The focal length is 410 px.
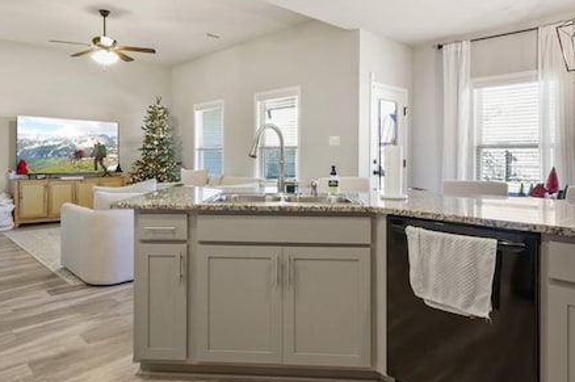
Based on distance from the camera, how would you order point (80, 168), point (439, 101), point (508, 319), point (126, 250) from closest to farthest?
point (508, 319), point (126, 250), point (439, 101), point (80, 168)

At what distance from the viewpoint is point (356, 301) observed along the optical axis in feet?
6.61

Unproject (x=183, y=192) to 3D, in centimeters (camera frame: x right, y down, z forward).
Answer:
(-67, 1, 257)

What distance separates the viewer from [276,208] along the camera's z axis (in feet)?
6.44

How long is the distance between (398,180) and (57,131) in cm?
642

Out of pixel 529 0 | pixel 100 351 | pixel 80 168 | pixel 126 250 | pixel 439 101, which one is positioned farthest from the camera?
pixel 80 168

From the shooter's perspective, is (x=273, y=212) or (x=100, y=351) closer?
(x=273, y=212)

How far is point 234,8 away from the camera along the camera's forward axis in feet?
16.1

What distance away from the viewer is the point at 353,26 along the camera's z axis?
4973mm

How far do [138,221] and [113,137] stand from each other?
6073 mm

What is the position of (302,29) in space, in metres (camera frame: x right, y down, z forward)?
(0.20, -2.26, 5.58)

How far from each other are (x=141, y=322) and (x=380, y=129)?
4.24 metres

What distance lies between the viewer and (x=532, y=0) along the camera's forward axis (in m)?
4.26

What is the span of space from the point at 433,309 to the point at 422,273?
159mm

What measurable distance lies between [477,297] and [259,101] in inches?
201

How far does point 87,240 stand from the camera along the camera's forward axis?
138 inches

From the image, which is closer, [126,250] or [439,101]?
[126,250]

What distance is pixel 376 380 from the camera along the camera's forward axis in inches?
84.4

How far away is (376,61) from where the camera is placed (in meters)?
5.31

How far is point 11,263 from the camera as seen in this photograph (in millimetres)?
4130

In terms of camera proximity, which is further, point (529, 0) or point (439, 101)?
point (439, 101)

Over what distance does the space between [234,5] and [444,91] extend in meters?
2.99

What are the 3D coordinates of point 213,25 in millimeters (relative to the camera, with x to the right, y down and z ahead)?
(-1062, -2355, 5573)
